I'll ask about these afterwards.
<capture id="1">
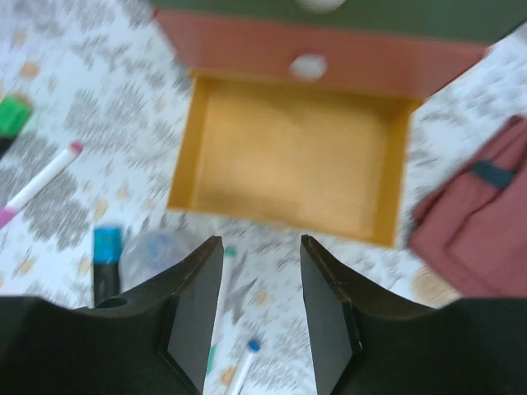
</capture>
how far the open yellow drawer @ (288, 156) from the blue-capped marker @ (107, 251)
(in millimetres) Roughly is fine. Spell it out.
one hundred ninety-six millimetres
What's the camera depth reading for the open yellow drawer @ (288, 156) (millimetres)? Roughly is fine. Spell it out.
three hundred eighteen millimetres
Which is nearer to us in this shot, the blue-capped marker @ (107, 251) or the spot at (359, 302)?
the spot at (359, 302)
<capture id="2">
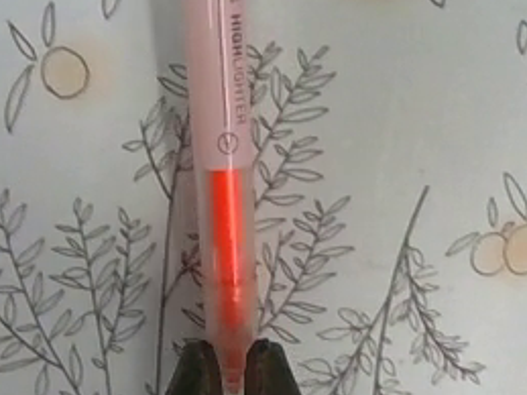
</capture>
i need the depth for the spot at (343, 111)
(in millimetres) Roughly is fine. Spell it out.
one hundred forty-seven millimetres
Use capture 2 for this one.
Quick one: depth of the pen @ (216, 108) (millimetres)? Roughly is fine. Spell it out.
one hundred thirty-eight millimetres
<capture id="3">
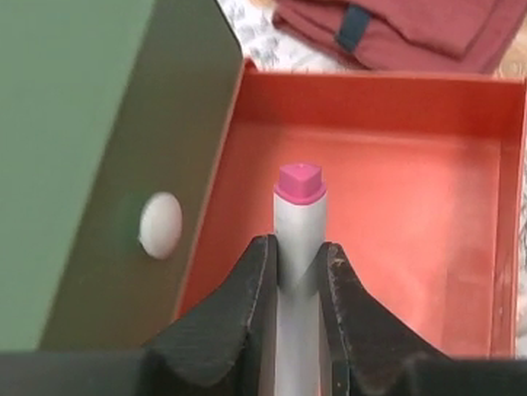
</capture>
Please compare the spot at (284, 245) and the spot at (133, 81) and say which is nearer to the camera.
the spot at (284, 245)
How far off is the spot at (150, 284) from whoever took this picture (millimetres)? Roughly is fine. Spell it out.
two hundred one millimetres
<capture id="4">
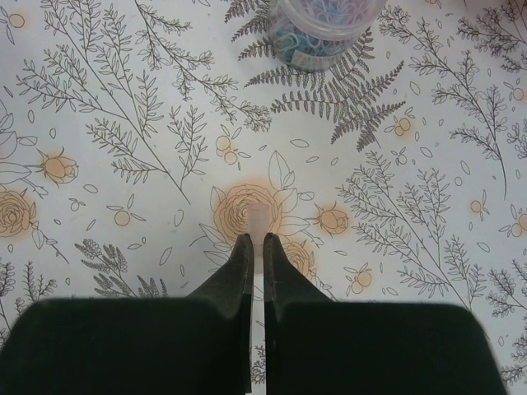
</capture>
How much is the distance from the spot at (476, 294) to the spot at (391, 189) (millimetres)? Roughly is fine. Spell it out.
ninety-eight millimetres
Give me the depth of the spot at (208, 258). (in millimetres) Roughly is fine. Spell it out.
two hundred three millimetres
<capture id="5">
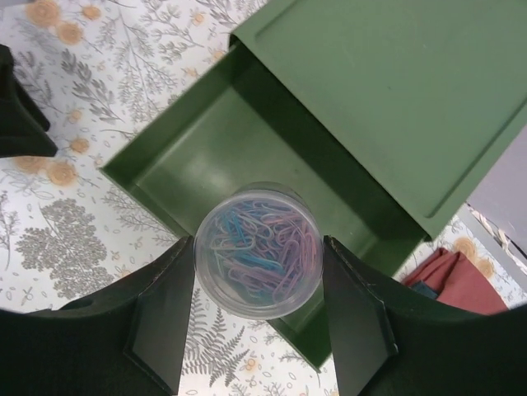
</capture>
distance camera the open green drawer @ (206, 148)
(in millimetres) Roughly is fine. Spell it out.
two hundred sixty-one millimetres
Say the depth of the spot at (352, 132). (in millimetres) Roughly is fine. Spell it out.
two hundred nine millimetres
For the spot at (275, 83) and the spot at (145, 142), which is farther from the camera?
the spot at (275, 83)
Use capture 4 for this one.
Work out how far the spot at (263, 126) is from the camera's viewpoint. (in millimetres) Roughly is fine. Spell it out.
two hundred nine millimetres
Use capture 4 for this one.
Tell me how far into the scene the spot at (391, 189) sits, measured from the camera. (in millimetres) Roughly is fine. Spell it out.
two hundred twenty millimetres
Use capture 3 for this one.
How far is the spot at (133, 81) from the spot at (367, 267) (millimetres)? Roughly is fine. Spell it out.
one hundred fifty-seven millimetres
